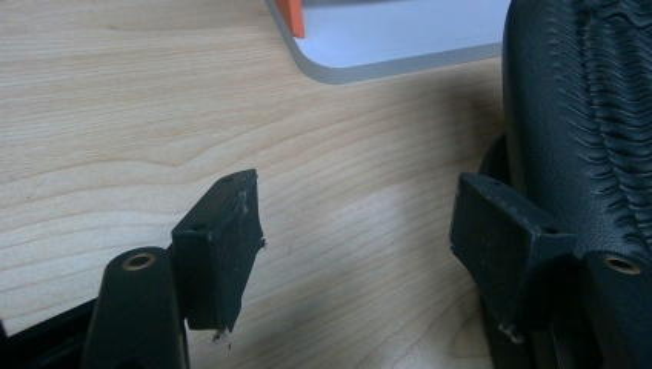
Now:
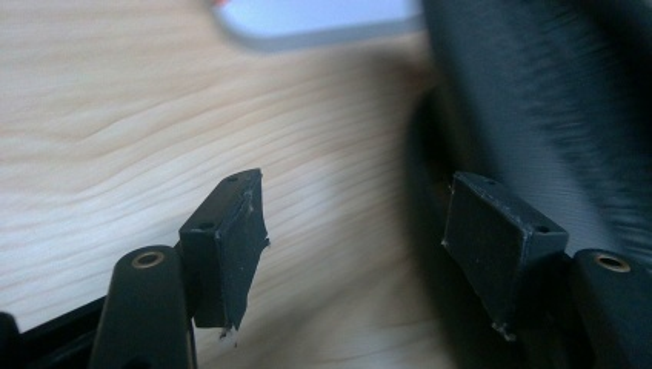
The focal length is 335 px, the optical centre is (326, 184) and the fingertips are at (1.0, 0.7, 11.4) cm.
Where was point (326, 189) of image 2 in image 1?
[398, 217]
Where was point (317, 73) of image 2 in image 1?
[390, 100]
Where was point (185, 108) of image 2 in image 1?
[266, 137]
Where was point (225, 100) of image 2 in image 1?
[302, 129]
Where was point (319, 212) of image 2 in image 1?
[391, 240]
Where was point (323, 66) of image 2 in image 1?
[396, 94]
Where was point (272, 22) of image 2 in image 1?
[345, 54]
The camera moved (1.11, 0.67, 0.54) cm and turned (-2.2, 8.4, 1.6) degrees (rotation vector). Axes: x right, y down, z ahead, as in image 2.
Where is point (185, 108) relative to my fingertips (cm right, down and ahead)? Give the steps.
Match in image 1: (266, 137)
Lens distortion: small
With the camera's turn undone = (266, 137) rotated by (2.2, -8.4, -1.6) degrees = (211, 124)
Shift in x = 211 - 185 = 26 px
Pixels from centre = 211 - 326 = -115 px
Depth = (focal length · move right - pixels from centre · move ahead) / shift = (335 · 1.11 - (-115) · 0.54) / 26 = (371.85 - (-62.1)) / 26 = 433.95 / 26 = 16.7 cm
Right of the camera = (x - centre x) · depth / focal length = (185 - 326) · 16.7 / 335 = -7.0 cm
Down from the camera = (y - centre y) · depth / focal length = (108 - 184) · 16.7 / 335 = -3.8 cm
Offset = (right, down, depth) - fingertips = (-7.0, -3.8, 16.7) - (1.0, 0.7, 11.4) = (-8.0, -4.5, 5.3) cm
Would the fingertips close on that exact spot? no
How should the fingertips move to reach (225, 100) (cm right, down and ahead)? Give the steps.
Match in image 1: (302, 129)
Lens distortion: small
With the camera's turn undone = (302, 129) rotated by (2.2, -8.4, -1.6) degrees = (250, 116)
Shift in x = 250 - 225 = 25 px
Pixels from centre = 250 - 326 = -76 px
Depth = (focal length · move right - pixels from centre · move ahead) / shift = (335 · 1.11 - (-76) · 0.54) / 25 = (371.85 - (-41.04)) / 25 = 412.89 / 25 = 16.5 cm
Right of the camera = (x - centre x) · depth / focal length = (225 - 326) · 16.5 / 335 = -5.0 cm
Down from the camera = (y - centre y) · depth / focal length = (100 - 184) · 16.5 / 335 = -4.1 cm
Offset = (right, down, depth) - fingertips = (-5.0, -4.1, 16.5) - (1.0, 0.7, 11.4) = (-6.0, -4.8, 5.1) cm
Would the fingertips close on that exact spot? no
